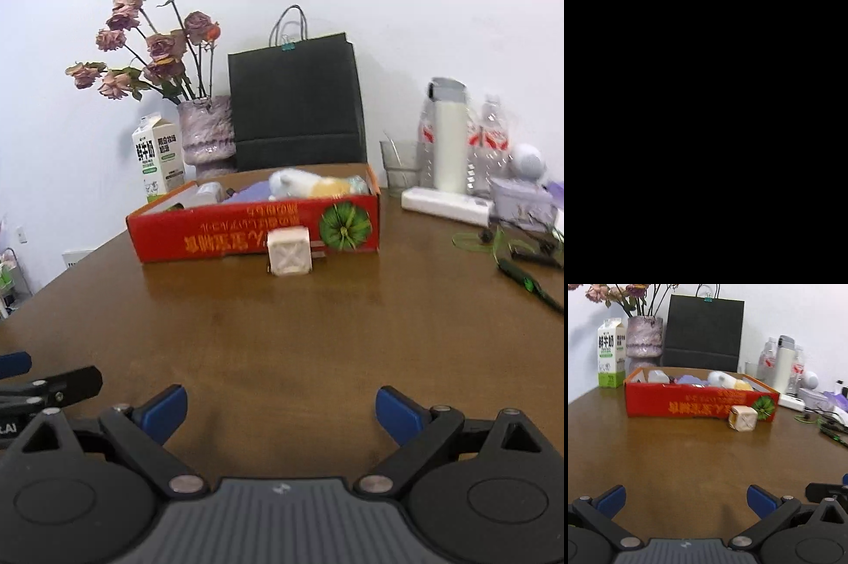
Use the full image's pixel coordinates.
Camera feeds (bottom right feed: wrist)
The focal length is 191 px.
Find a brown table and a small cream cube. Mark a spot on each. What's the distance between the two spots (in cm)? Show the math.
Brown table: at (663, 463), depth ≈ 24.9 cm
Small cream cube: at (742, 418), depth ≈ 34.1 cm
Difference across the image ≈ 15.2 cm
Depth difference = 34.1 - 24.9 = 9.2 cm
Distance = √(difference across the image² + depth difference²) = √(15.2² + 9.2²) = 17.8 cm
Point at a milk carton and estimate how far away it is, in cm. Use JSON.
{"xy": [611, 354], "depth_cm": 52.1}
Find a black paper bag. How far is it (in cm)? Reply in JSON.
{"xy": [704, 333], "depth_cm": 55.4}
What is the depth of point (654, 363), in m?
0.622
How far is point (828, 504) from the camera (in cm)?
7.4
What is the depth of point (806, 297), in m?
0.512
